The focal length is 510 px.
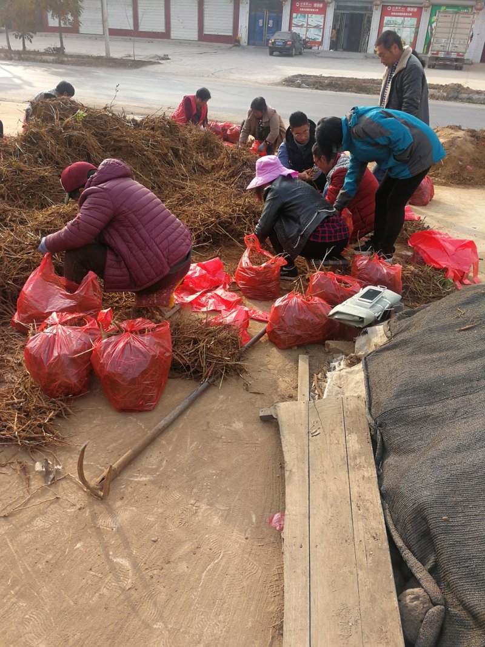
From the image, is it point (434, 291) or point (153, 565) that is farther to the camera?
point (434, 291)

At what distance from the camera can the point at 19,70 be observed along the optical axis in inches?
784

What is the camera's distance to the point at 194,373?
328 cm

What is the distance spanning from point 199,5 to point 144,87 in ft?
69.1

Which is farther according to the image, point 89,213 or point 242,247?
point 242,247

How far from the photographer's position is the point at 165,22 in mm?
33938

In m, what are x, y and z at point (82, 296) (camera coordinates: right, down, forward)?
(-1.06, -0.18, 3.36)

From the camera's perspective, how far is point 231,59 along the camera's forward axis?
27.1m

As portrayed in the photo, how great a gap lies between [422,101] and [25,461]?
15.1 ft

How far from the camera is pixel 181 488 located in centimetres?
247

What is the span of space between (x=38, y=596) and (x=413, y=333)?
2.25 meters

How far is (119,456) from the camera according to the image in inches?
104

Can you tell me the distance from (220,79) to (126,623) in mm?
20818

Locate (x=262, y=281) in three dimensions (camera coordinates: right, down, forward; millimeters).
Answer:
(159, -339, 4094)

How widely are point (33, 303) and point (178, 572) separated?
80.3 inches

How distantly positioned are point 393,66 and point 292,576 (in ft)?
14.9

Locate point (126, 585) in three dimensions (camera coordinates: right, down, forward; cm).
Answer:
(-47, 105, 204)

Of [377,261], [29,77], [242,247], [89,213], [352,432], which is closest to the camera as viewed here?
[352,432]

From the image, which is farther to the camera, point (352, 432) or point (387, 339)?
point (387, 339)

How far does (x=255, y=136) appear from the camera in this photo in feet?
24.1

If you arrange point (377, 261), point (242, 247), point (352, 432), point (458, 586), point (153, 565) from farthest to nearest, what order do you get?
point (242, 247) → point (377, 261) → point (352, 432) → point (153, 565) → point (458, 586)

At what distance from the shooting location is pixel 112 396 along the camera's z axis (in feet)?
9.52

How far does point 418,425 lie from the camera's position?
92.5 inches
